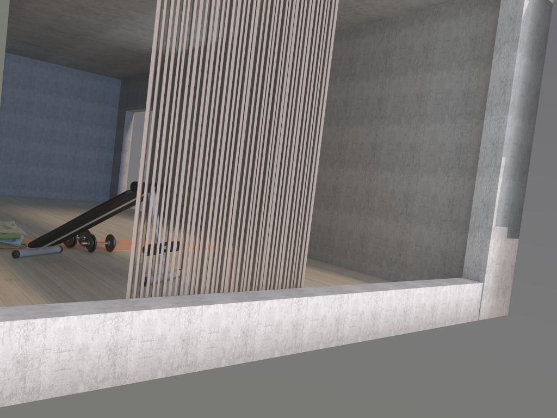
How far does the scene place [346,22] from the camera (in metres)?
5.45

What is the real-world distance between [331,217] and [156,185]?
2466 mm

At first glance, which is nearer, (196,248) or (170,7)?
(170,7)

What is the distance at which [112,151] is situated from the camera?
10.9 m

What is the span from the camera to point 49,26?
23.5 feet

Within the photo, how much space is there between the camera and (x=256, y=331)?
7.96 feet

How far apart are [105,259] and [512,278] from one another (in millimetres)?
3591

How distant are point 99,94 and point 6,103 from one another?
1.86m

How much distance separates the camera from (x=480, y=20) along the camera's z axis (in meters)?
4.40

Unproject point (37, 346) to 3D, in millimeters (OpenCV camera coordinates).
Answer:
(-881, 503, 1766)

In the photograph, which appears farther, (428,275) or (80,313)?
(428,275)

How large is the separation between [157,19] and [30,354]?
146 cm

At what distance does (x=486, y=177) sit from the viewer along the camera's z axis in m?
3.93

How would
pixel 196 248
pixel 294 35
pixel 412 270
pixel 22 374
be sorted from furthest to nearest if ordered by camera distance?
pixel 412 270
pixel 294 35
pixel 196 248
pixel 22 374

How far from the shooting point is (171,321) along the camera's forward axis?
2.11m

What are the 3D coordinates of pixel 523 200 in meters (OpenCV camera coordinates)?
(2.12, -0.07, 4.17)

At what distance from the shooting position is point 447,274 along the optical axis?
4495mm

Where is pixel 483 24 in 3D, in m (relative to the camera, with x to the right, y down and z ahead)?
(1.86, -1.67, 4.37)

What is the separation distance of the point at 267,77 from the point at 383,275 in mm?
3071

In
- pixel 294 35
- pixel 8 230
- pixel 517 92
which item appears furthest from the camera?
pixel 8 230

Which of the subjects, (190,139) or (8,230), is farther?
(190,139)

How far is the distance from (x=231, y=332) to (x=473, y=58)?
11.5 feet

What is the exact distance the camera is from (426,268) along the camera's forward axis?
15.3ft
